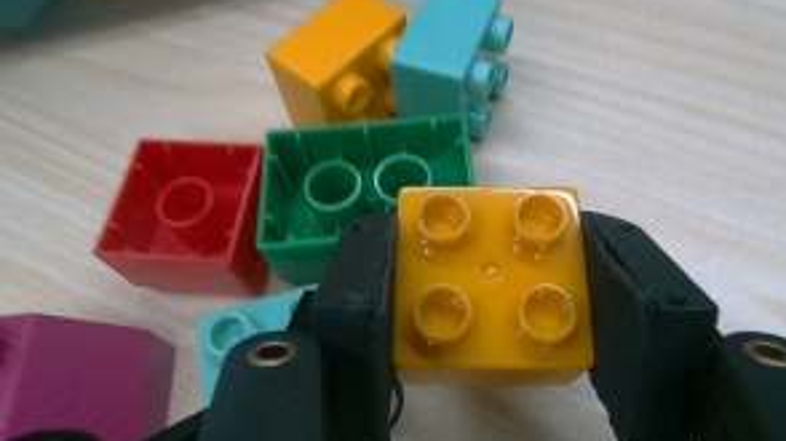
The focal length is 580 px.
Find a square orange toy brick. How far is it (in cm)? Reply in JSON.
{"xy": [490, 287], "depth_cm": 9.2}
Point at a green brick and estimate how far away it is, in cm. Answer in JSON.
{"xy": [359, 185], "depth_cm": 13.1}
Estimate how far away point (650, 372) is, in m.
0.07
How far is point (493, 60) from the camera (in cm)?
15.4
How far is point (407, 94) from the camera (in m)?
0.15
